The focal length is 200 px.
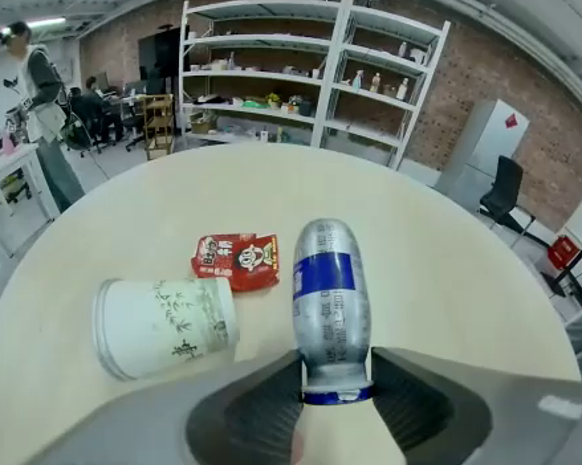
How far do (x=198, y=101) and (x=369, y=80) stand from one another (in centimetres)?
223.3

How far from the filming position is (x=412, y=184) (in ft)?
1.647

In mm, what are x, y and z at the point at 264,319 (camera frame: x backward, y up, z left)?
(-176, -80, 26)

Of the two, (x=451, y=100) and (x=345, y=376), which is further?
(x=451, y=100)

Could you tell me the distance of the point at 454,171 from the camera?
2.062 m

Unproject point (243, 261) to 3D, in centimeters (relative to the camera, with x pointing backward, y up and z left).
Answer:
(-20.6, -2.9, 4.9)

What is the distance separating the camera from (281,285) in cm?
20.8

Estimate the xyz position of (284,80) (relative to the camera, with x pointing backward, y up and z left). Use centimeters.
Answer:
(-246.1, 207.9, 16.5)

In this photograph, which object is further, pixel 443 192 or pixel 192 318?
pixel 443 192

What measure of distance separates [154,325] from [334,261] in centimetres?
11.3

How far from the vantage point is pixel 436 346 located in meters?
0.154

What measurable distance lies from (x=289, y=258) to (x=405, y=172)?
3.054 metres

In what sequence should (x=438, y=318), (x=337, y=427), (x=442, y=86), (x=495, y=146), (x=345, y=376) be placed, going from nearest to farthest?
(x=345, y=376)
(x=337, y=427)
(x=438, y=318)
(x=495, y=146)
(x=442, y=86)

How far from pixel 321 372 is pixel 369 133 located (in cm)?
242.1

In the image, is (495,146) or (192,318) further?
(495,146)

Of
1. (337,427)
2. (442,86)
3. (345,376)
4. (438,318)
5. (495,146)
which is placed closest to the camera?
(345,376)

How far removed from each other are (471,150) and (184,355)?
291.0 cm

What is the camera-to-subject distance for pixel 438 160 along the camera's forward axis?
237.4 cm

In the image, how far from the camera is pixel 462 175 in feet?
6.155

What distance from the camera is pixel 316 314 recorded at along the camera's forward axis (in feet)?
0.312

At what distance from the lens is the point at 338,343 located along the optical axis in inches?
3.47

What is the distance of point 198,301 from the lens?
0.125 metres

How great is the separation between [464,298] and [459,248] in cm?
13.4
